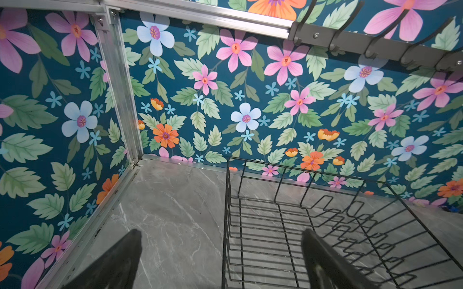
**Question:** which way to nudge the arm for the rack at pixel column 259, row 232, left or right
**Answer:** right

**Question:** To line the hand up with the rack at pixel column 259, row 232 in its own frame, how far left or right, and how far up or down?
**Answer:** 0.098m to the right and 0.277m down

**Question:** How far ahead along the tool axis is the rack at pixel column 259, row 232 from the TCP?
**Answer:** 0.211m

